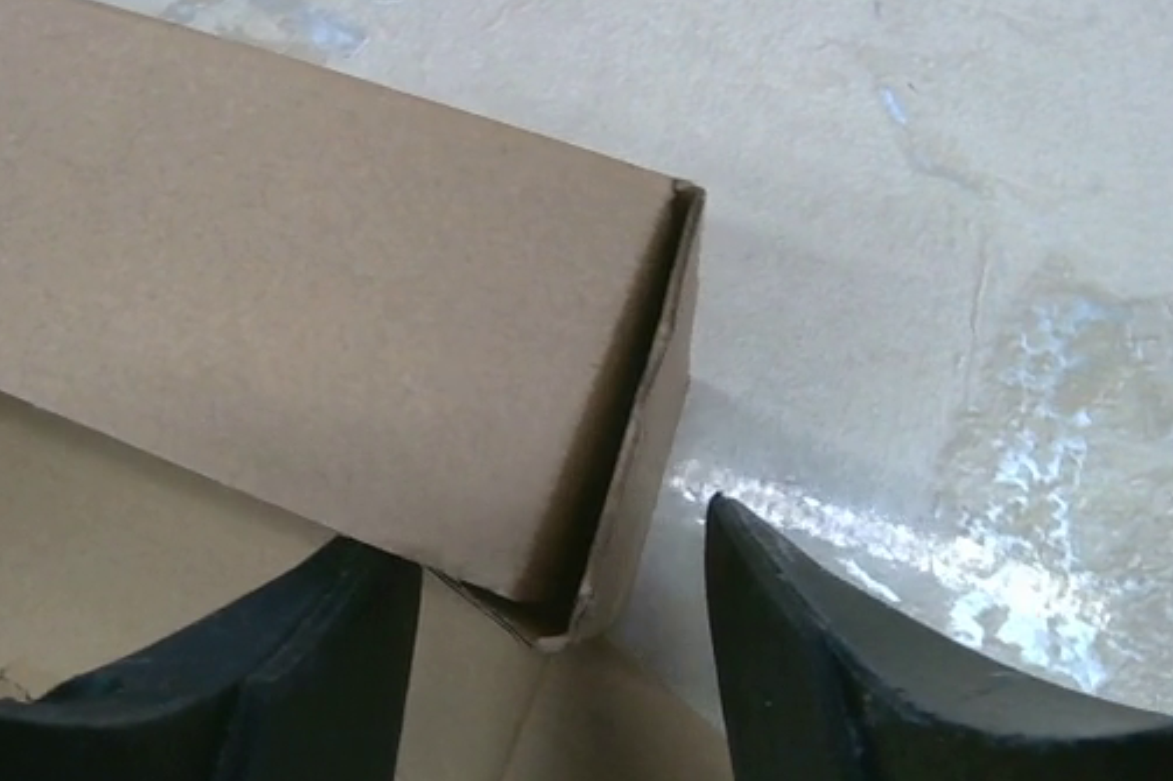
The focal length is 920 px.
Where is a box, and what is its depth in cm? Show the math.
Pixel: (392, 313)
Endpoints: (155, 453), (278, 57)
Span in the image = √((278 - 155)² + (453 - 57)²) = 415 px
Physical span ≈ 4.7 cm
Depth = focal length · physical span / span in the image = 920 · 4.7 / 415 = 10.4 cm
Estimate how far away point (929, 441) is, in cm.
17.9
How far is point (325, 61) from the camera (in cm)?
21.0
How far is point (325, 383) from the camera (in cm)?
10.0
